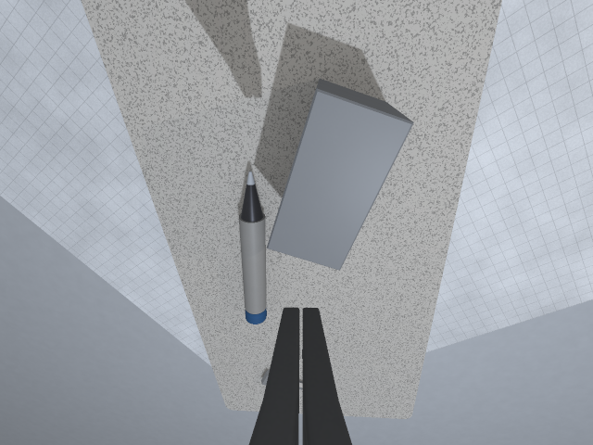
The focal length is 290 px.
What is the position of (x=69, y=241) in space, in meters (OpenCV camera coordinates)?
(-0.183, 0.015, 0.233)

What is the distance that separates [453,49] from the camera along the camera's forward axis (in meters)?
0.147

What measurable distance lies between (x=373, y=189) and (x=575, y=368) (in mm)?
2242

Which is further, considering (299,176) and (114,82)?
(114,82)

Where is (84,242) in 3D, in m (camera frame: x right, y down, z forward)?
(-0.171, 0.016, 0.233)

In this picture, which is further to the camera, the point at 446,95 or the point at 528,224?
the point at 528,224

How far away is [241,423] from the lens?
2.197 meters

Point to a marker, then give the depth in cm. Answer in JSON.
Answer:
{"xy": [253, 254], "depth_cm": 20.1}

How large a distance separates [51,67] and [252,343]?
254mm

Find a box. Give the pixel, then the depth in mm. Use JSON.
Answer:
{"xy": [336, 173], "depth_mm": 122}

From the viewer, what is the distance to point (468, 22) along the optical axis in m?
0.141

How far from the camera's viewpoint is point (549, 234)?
193 millimetres

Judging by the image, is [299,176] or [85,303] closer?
[299,176]

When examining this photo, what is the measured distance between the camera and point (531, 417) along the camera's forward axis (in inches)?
72.40

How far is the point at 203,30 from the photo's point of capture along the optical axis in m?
0.152

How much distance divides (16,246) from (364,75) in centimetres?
201.5

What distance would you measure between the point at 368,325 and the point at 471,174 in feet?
0.481

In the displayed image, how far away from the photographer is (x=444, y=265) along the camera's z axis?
8.37 inches

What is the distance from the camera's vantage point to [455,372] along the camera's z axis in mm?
1685
